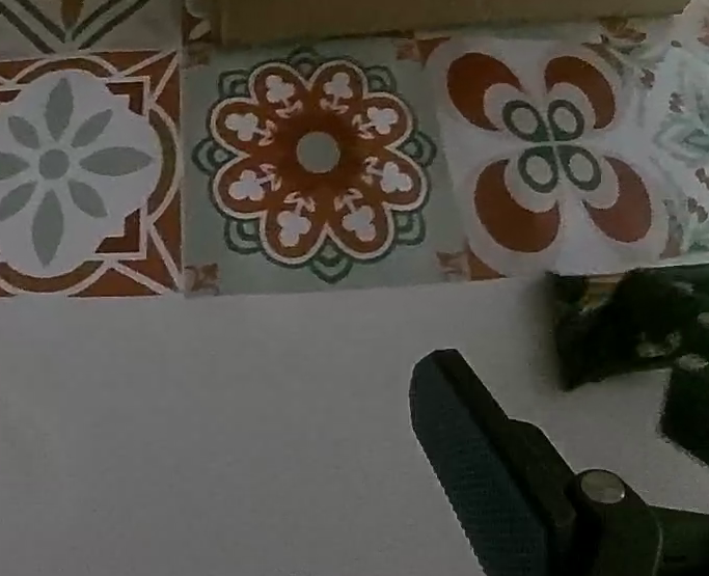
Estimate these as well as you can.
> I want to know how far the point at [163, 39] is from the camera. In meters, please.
Its depth is about 0.22 meters.
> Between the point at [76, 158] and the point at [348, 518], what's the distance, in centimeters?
Around 15 centimeters.
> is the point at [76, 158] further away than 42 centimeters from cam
nope
